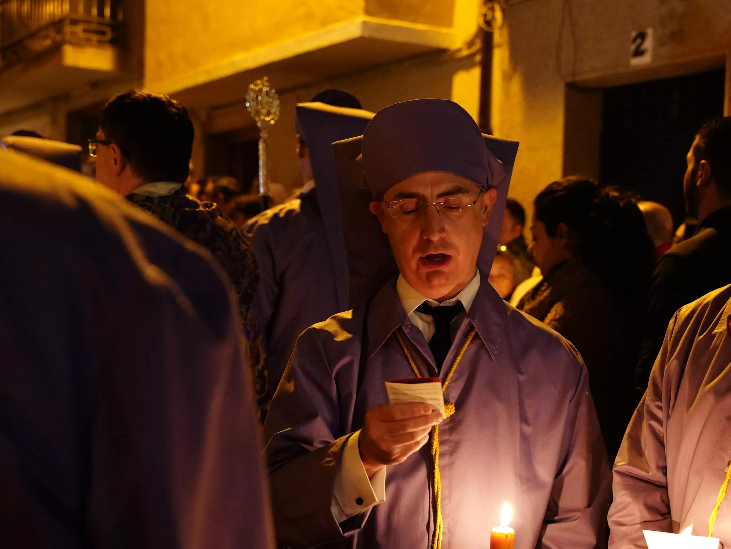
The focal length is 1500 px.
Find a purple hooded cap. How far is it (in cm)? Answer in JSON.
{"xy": [409, 157], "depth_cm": 214.1}
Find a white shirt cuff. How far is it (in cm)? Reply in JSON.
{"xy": [354, 484], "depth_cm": 200.6}
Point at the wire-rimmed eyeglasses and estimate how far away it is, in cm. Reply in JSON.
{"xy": [442, 206], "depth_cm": 216.1}
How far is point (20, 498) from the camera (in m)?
1.244
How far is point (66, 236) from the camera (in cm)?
126.1
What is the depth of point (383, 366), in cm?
215.5
